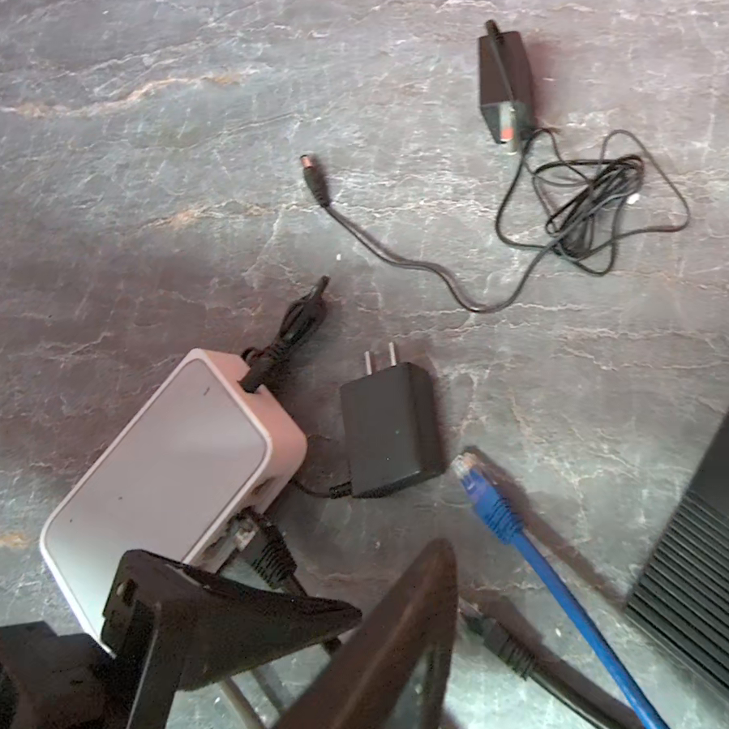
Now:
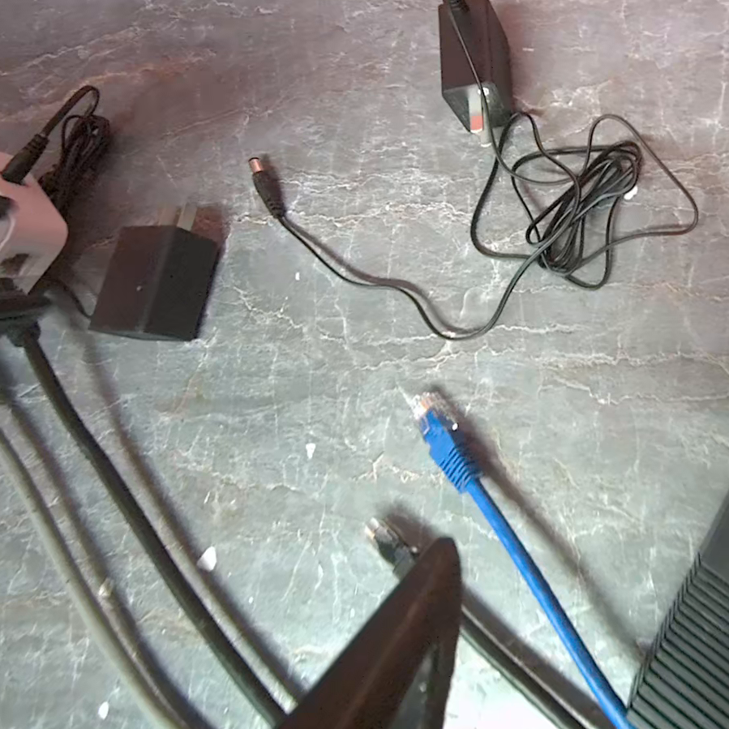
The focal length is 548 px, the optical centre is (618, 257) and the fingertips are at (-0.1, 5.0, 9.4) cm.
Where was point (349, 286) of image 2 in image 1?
[385, 266]
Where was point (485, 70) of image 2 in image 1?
[517, 92]
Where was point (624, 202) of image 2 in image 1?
[627, 206]
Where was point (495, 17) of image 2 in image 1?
[524, 51]
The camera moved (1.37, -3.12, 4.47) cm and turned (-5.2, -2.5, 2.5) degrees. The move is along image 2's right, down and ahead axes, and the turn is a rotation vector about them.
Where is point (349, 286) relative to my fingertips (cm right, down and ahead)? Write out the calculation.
Same point in image 1: (385, 266)
Lens distortion: small
Without the rotation = (385, 266) rotated by (5.2, 2.5, -2.5) degrees = (412, 226)
Disparity in x = 412 - 349 = 63 px
Pixels from centre = 412 - 618 = -206 px
Depth = (focal length * move right - pixels from centre * move ahead) / disparity = (548 * 1.37 - (-206) * 4.47) / 63 = (750.76 - (-920.82)) / 63 = 1671.58 / 63 = 26.5 cm
Right of the camera = (x - centre x) * depth / focal length = (349 - 618) * 26.5 / 548 = -13.0 cm
Down from the camera = (y - centre y) * depth / focal length = (286 - 257) * 26.5 / 548 = 1.4 cm
From the fingertips = (right, down, depth) - fingertips = (-13.0, 1.4, 26.5) - (-0.1, 5.0, 9.4) = (-12.9, -3.6, 17.1) cm
Is that point where the fingertips would close? no
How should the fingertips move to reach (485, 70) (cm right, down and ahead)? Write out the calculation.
Same point in image 1: (517, 92)
Lens distortion: small
Without the rotation = (517, 92) rotated by (5.2, 2.5, -2.5) degrees = (530, 42)
Disparity in x = 530 - 485 = 45 px
Pixels from centre = 530 - 618 = -88 px
Depth = (focal length * move right - pixels from centre * move ahead) / disparity = (548 * 1.37 - (-88) * 4.47) / 45 = (750.76 - (-393.36)) / 45 = 1144.12 / 45 = 25.4 cm
Right of the camera ~ -6.1 cm
Down from the camera ~ -8.1 cm
From the fingertips = (right, down, depth) - fingertips = (-6.1, -8.1, 25.4) - (-0.1, 5.0, 9.4) = (-6.0, -13.1, 16.0) cm
Is that point where the fingertips would close? no
